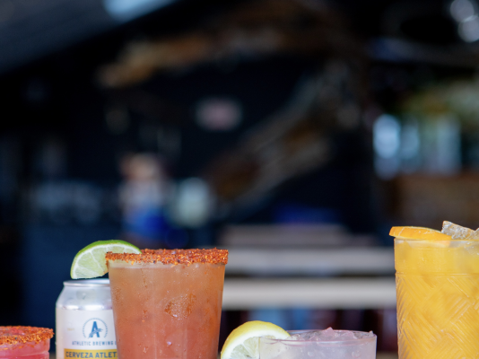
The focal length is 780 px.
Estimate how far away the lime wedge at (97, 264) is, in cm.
79.0
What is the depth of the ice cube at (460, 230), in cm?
73.7
